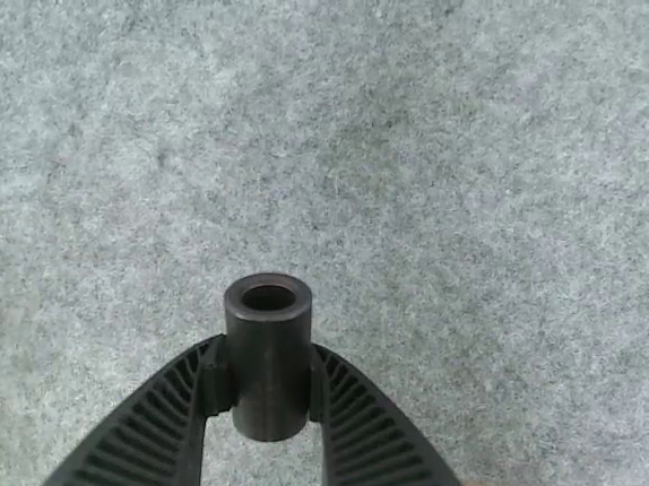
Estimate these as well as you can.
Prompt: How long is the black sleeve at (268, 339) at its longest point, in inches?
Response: It's about 1.7 in long.

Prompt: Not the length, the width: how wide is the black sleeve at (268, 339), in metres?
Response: Something like 0.020 m.

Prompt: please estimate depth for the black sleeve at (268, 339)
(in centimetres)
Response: About 11.3 cm from the camera.

